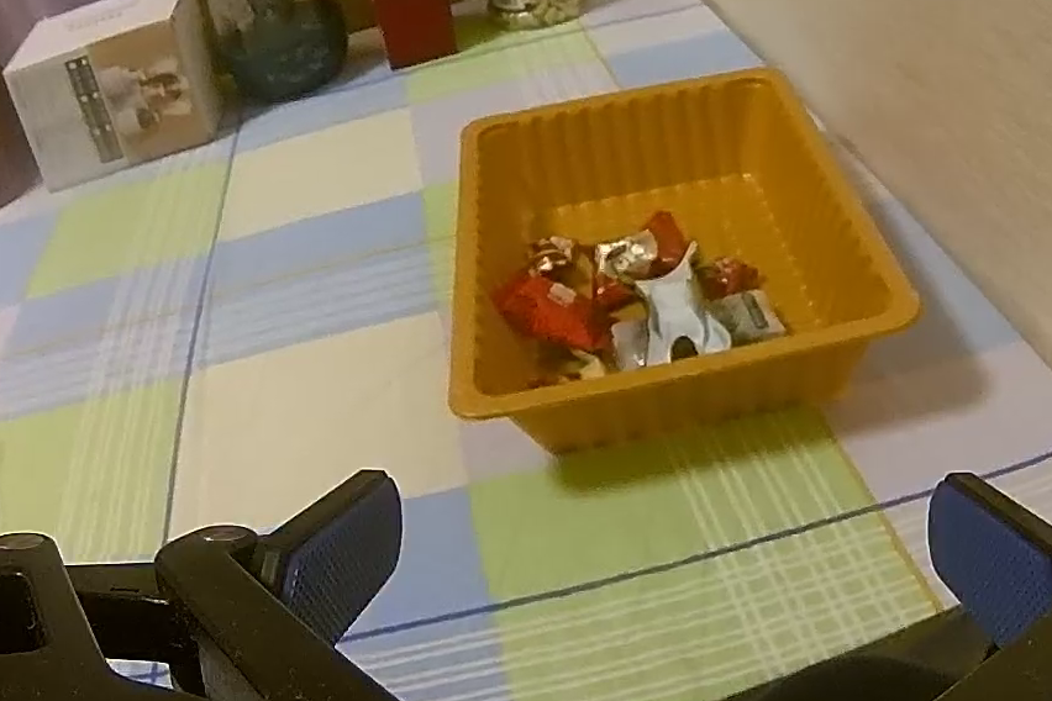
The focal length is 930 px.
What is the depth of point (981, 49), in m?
0.441
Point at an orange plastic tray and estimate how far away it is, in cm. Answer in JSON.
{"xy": [726, 152], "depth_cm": 60.9}
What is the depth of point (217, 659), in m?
0.070
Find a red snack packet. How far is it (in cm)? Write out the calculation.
Location: (534, 302)
Edges: (497, 289), (610, 337)
Size in the image = sqrt((610 - 497)**2 + (337 - 289)**2) = 123 px
Physical size ~ 6.4 cm
Distance = focal length * physical size / size in the image = 930 * 6.4 / 123 = 48.4 cm
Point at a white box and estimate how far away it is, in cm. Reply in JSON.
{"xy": [115, 79], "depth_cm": 71.3}
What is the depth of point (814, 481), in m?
0.412
